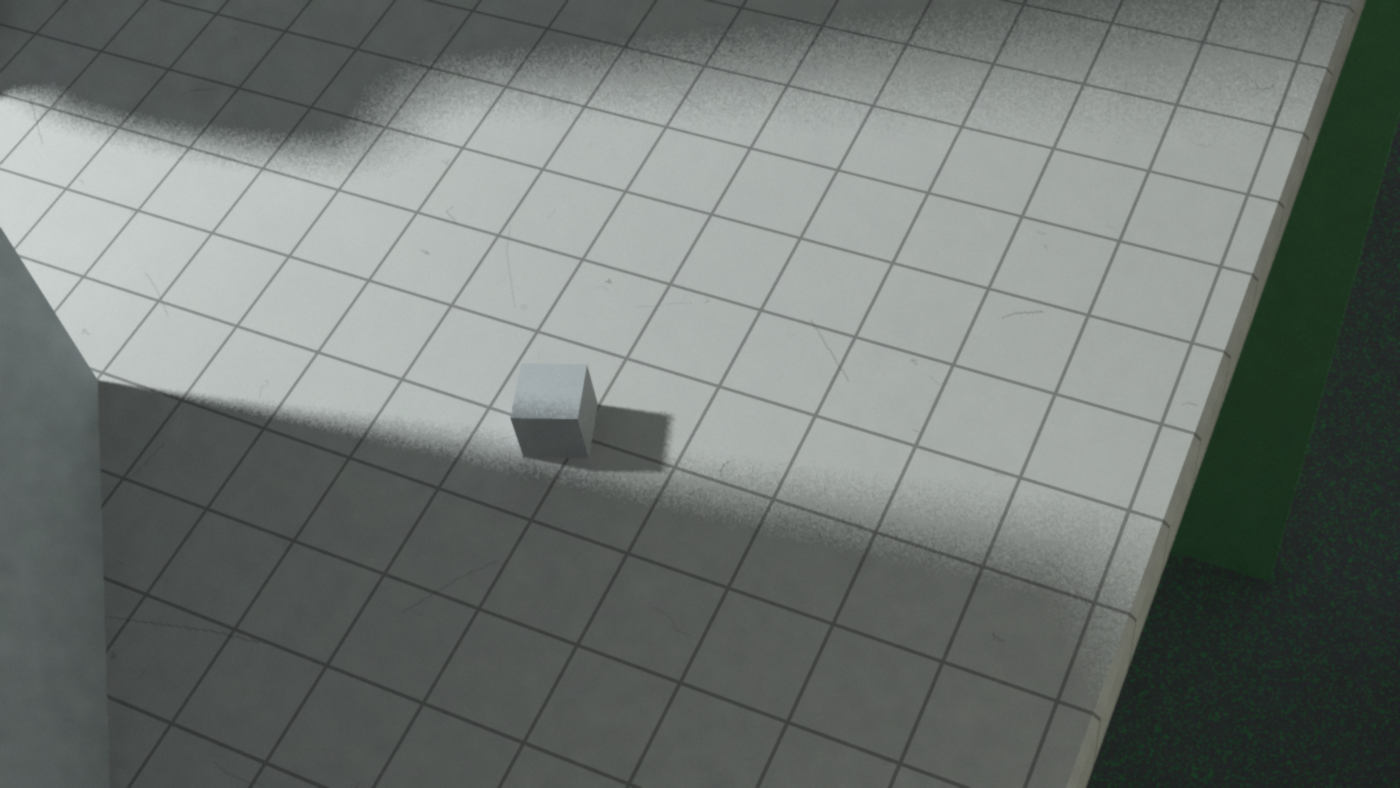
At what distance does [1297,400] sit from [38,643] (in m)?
1.072

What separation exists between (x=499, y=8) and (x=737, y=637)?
263 millimetres

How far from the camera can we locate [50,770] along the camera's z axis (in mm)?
412

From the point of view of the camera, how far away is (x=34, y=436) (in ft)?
1.515

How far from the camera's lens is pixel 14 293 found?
475 millimetres

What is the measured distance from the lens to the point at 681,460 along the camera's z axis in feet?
1.610

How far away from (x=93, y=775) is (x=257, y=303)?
161 millimetres

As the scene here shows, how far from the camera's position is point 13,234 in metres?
0.574

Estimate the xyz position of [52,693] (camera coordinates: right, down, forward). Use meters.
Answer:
(-0.155, 0.072, 0.427)

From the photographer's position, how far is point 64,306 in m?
0.552

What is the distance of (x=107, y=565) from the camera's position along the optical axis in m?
0.491

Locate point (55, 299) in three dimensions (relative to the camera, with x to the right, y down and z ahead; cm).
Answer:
(-20.1, -2.9, 55.4)

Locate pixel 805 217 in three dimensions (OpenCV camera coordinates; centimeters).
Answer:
(3.2, -5.4, 53.9)

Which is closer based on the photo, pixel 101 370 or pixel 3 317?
pixel 3 317

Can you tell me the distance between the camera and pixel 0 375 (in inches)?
17.63

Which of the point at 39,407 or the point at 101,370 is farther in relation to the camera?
the point at 101,370

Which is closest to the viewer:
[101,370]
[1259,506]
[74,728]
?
[74,728]

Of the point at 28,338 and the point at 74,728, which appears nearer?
the point at 74,728

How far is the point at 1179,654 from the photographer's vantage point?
1.477 m

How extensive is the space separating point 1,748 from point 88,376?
162 mm

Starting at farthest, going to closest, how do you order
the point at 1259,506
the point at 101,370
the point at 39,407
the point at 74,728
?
the point at 1259,506 > the point at 101,370 > the point at 39,407 > the point at 74,728

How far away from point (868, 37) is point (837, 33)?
0.034ft

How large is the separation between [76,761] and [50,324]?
13.2cm
